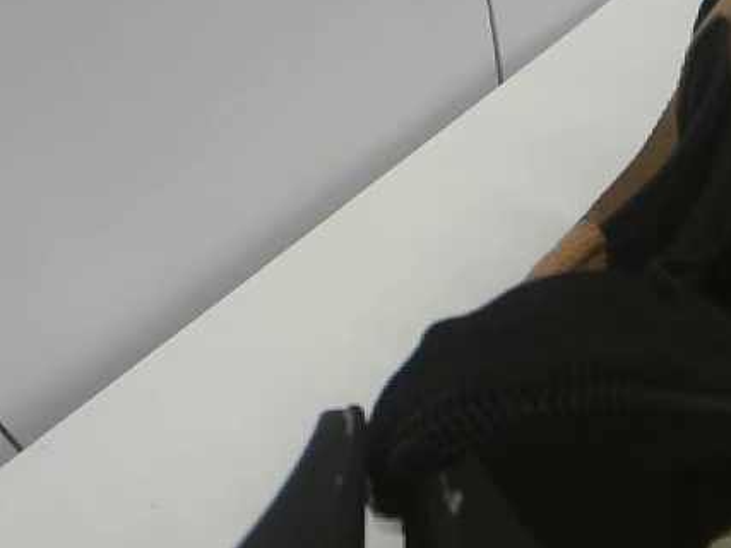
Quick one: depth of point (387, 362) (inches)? 15.2 in from the camera.
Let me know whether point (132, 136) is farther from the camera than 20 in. No.
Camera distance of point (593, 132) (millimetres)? Close to 481 mm.
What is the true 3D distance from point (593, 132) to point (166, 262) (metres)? That's roughly 0.250 m.
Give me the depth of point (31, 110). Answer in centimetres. It's roughly 37.9 cm from the lens.
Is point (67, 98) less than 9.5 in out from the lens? No.
